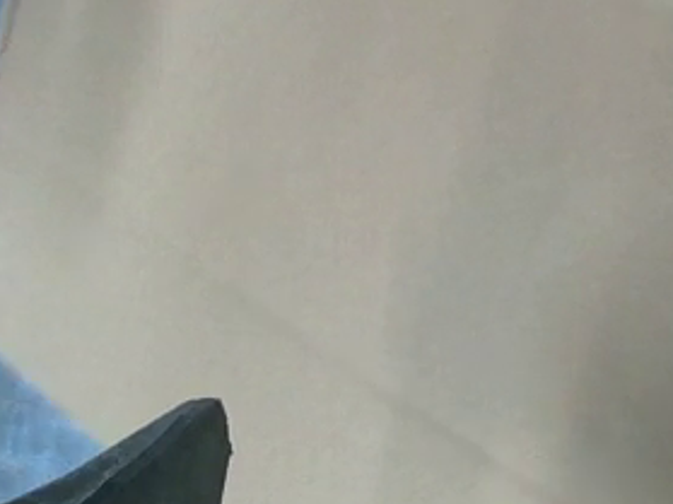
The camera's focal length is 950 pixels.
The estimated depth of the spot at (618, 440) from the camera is 6.9 in.
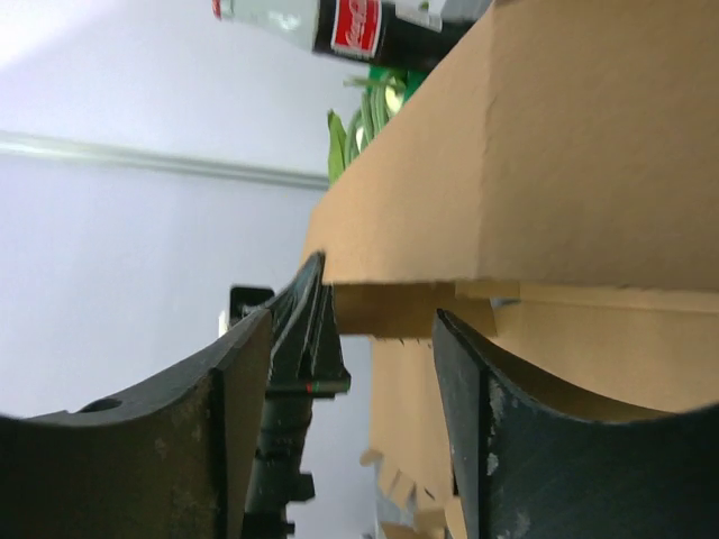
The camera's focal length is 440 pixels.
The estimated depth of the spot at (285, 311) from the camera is 11.4 in.
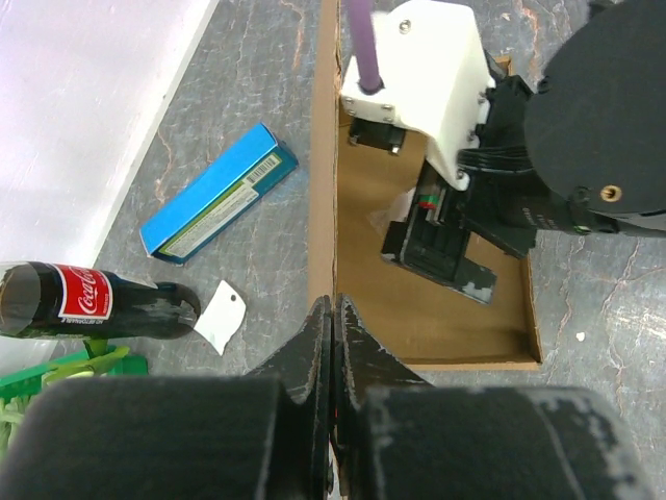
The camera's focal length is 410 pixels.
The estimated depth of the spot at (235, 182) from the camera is 17.0 in.
